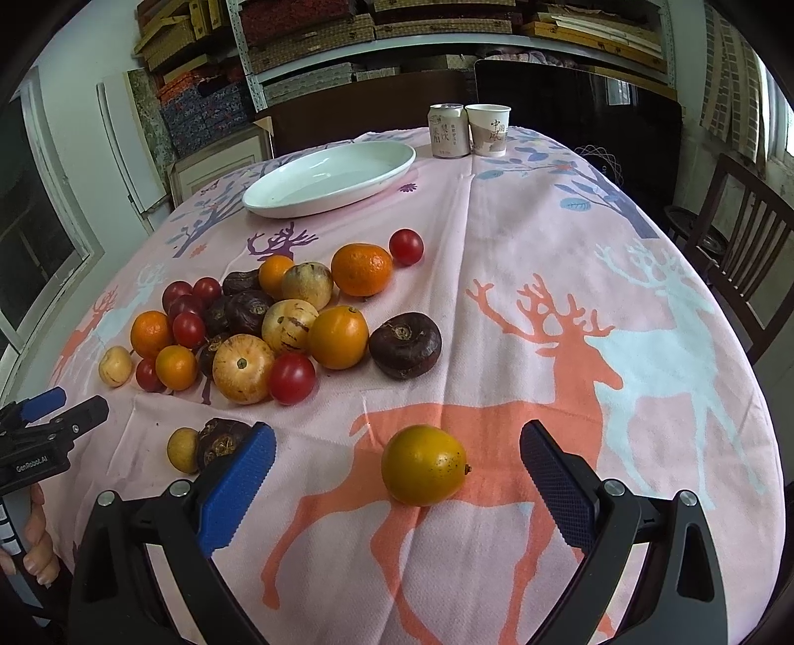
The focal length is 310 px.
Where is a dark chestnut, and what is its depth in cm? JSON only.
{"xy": [406, 346], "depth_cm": 17.0}
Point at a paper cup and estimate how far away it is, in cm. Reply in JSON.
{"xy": [489, 119], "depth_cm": 35.8}
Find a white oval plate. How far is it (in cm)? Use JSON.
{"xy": [323, 180], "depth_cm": 42.5}
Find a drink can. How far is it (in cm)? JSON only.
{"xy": [447, 119], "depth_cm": 37.6}
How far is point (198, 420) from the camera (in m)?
0.173
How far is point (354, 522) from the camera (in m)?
0.127
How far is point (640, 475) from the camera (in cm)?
11.2
